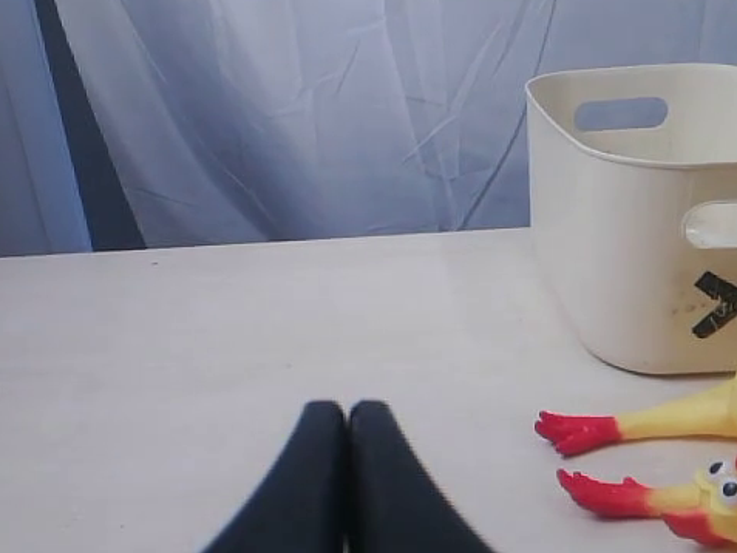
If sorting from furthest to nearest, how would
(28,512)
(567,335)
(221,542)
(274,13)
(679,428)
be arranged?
1. (274,13)
2. (567,335)
3. (679,428)
4. (28,512)
5. (221,542)

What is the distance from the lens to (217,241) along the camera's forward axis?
992mm

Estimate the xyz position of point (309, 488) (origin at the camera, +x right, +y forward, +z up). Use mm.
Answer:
(-7, 89, -24)

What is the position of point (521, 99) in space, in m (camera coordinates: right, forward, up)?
(0.159, 0.796, 0.185)

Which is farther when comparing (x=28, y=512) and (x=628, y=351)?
(x=628, y=351)

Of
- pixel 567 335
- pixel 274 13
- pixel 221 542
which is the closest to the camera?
pixel 221 542

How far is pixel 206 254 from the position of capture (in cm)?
68.9

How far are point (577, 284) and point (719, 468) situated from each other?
0.18 meters

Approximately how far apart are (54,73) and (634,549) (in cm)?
80.7

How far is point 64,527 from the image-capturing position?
395mm

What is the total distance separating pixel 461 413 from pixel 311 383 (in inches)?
3.93

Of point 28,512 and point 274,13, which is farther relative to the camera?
point 274,13

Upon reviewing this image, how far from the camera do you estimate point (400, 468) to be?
0.310 feet

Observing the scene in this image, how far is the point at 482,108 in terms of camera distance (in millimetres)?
803

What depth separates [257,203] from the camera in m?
0.94

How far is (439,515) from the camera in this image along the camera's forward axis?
0.09m

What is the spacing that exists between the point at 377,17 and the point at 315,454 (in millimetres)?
723

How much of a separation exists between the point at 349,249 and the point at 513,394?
0.823ft

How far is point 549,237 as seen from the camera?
1.833 feet

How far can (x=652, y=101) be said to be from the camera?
0.66m

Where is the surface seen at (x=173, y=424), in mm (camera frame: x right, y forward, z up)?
(-119, 466, -90)

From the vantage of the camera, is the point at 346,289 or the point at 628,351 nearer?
the point at 628,351

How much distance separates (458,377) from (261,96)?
45.3cm
